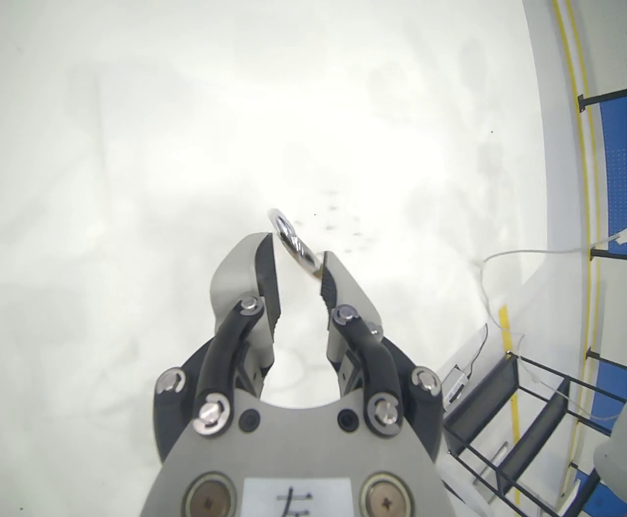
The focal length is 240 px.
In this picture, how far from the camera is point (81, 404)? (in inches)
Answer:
6 in or so.
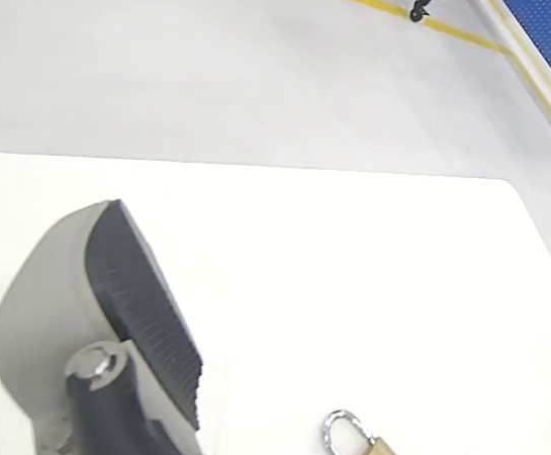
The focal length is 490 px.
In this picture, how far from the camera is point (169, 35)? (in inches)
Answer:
60 in or so.
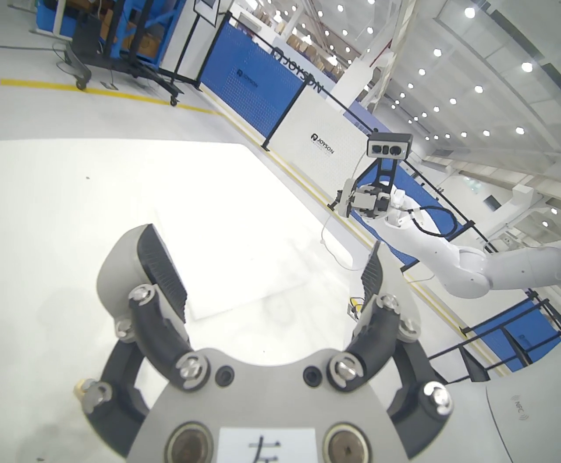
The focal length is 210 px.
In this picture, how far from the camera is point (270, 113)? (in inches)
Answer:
117 in or so.
